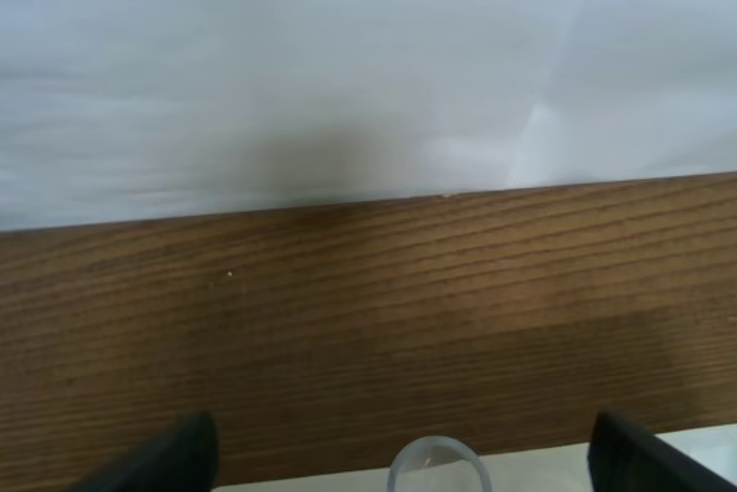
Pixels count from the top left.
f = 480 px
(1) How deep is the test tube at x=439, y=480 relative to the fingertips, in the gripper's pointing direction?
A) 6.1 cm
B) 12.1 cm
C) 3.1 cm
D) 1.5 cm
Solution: A) 6.1 cm
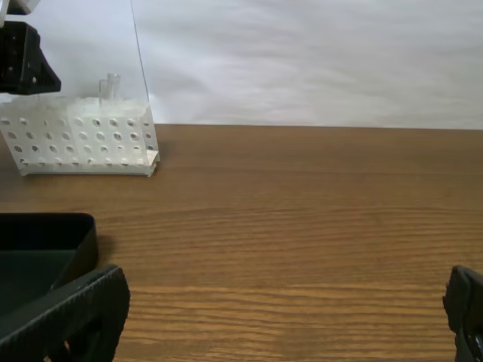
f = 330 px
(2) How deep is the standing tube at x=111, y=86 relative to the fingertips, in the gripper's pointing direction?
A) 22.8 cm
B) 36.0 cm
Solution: B) 36.0 cm
